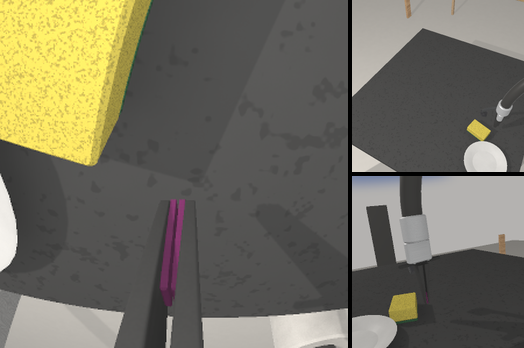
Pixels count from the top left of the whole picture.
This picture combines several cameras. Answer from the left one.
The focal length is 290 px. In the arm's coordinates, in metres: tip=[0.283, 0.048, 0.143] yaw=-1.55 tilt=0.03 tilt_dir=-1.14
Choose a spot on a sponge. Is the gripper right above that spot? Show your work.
Sponge: at (41, 36)
Where the gripper would land: (184, 136)
Gap right in the picture ~ -0.032 m
Gap up in the picture ~ 0.054 m
Picture right, in the arm's axes = (cos(yaw), sin(yaw)) = (cos(-1.55), sin(-1.55)) = (0.021, -1.000)
Picture up, in the arm's axes = (-sin(yaw), cos(yaw)) = (1.000, 0.021)
Move = gap right * picture right + gap up * picture up = -0.032 * (0.021, -1.000) + 0.054 * (1.000, 0.021) = (0.053, 0.033) m
New position = tip + move = (0.283, 0.048) + (0.053, 0.033) = (0.336, 0.081) m
Distance to move = sqrt(0.053**2 + 0.033**2) = 0.062 m
Lined up (within 0.02 m)? 0.062 >= 0.02, so no
